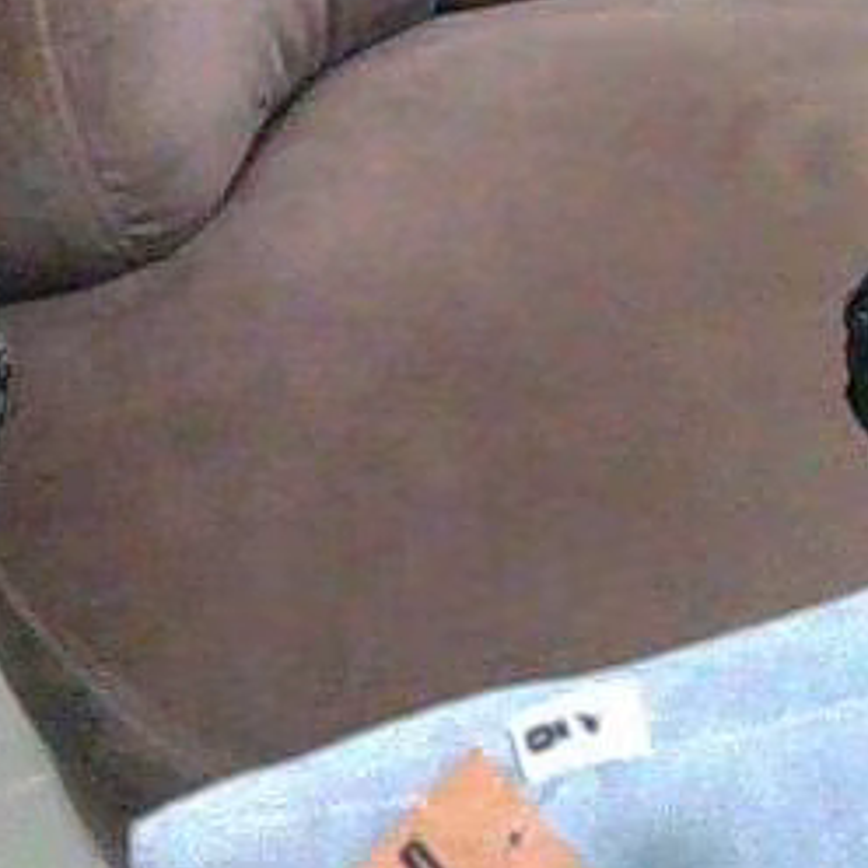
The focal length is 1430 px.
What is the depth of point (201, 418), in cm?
57.0
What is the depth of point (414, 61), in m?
0.76
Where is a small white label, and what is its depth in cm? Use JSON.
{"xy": [589, 726], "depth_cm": 28.4}
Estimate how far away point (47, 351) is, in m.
0.62
